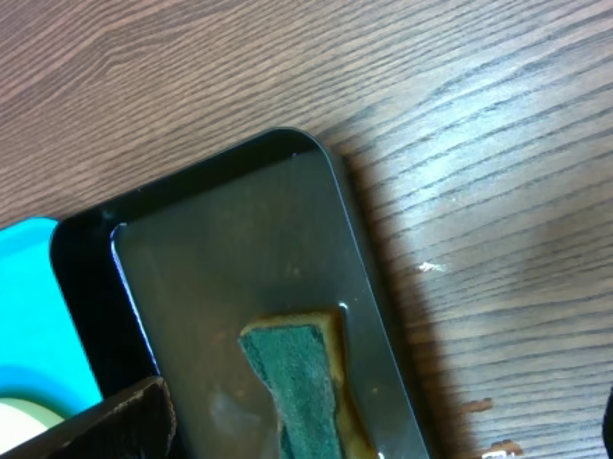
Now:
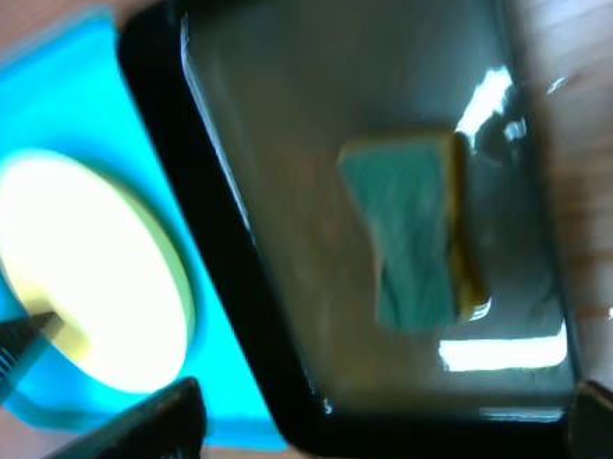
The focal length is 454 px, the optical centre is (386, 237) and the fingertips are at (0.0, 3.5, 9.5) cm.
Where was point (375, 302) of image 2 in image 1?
out of view
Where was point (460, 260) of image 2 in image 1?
[350, 419]
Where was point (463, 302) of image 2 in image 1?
out of view
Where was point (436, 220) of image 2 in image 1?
[324, 385]
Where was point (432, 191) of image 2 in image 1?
[319, 359]
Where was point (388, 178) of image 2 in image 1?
[280, 349]
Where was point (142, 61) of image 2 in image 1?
[74, 256]
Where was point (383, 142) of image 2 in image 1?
[277, 320]
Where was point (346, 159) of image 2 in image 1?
[246, 334]
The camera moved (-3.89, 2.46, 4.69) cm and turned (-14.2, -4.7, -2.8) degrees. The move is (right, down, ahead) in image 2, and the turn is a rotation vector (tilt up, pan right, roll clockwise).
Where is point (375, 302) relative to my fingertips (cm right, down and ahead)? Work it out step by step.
Same point in image 1: out of view, so can't triangulate
Estimated depth ≈ 26.7 cm
Right of the camera = (x − centre x) × depth / focal length = (375 − 386) × 26.7 / 454 = -0.6 cm
Down from the camera = (y − centre y) × depth / focal length = (302 − 237) × 26.7 / 454 = 3.8 cm
Offset = (right, down, depth) − fingertips = (-0.6, 3.8, 26.7) − (0.0, 3.5, 9.5) = (-0.6, 0.3, 17.2) cm
If I closed now, would that point be between the fingertips? no
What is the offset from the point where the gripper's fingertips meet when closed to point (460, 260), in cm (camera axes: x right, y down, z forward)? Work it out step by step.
Same point in image 1: (350, 419)
Lens distortion: small
Corrected for the turn = (350, 419) rotated by (14.2, 4.7, 2.8) degrees = (383, 297)
Parallax in x = 383 − 460 = -77 px
Pixels from centre = 383 − 386 = -3 px
Depth = (focal length × move right − pixels from centre × move ahead) / parallax = (454 × (-3.89) − (-3) × 4.69) / (-77) = (-1766.06 − (-14.07)) / (-77) = -1751.99 / (-77) = 22.8 cm
Right of the camera = (x − centre x) × depth / focal length = (460 − 386) × 22.8 / 454 = 3.7 cm
Down from the camera = (y − centre y) × depth / focal length = (260 − 237) × 22.8 / 454 = 1.2 cm
Offset = (right, down, depth) − fingertips = (3.7, 1.2, 22.8) − (0.0, 3.5, 9.5) = (3.7, -2.3, 13.3) cm
If I closed now, would that point be between the fingertips? no
